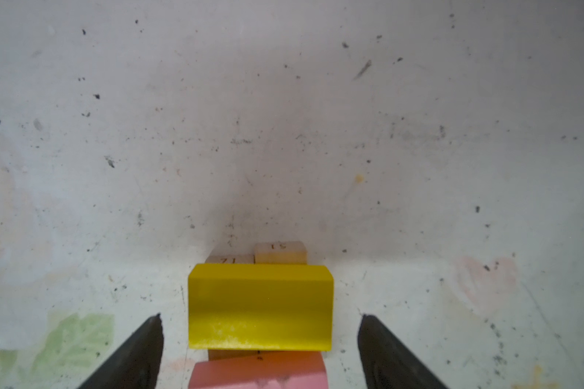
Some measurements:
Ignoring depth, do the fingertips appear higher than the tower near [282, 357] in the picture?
yes

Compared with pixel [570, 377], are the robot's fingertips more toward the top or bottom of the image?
top

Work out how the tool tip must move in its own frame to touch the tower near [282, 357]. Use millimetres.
right: 10 millimetres, then down: 28 millimetres, then forward: 7 millimetres

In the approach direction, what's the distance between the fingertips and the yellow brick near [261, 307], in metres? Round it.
roughly 0.01 metres

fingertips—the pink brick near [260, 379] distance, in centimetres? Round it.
roughly 3 centimetres

